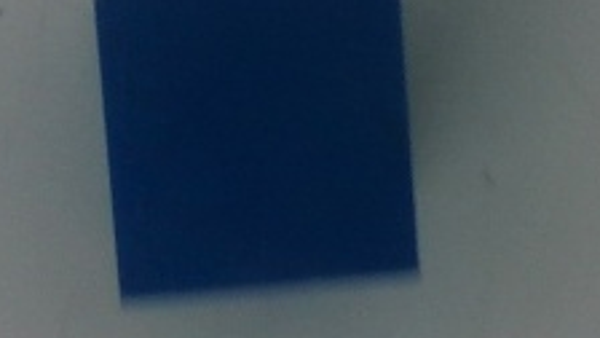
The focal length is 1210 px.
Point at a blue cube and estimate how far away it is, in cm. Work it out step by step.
Position in the image: (253, 68)
Edge pixels: (109, 145), (405, 122)
Apparent size = sqrt((405 - 109)^2 + (145 - 122)^2) = 297 px
Real size ≈ 4.8 cm
Depth = focal length * real size / apparent size = 1210 * 4.8 / 297 = 19.6 cm
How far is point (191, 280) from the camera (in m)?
0.194
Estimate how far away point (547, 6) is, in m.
0.251
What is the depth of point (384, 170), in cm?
19.6
